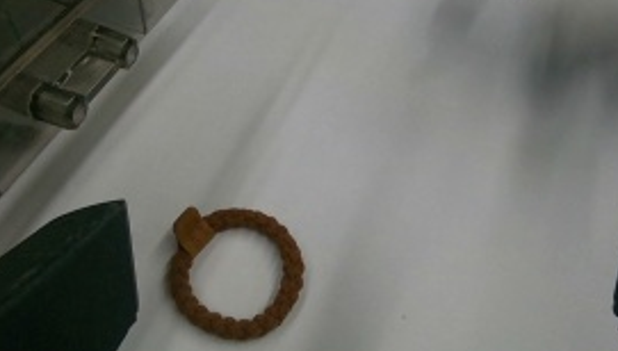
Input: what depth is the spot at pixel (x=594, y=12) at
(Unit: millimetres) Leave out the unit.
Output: 328
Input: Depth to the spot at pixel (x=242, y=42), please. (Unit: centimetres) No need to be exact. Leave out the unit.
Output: 28
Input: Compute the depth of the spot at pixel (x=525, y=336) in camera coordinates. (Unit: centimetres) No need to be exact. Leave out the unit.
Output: 20
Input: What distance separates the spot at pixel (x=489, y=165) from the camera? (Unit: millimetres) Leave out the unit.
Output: 245
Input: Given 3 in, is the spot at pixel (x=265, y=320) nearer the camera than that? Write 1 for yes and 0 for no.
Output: 0
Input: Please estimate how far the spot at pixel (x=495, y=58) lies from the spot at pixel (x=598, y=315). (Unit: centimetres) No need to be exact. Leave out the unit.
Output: 16
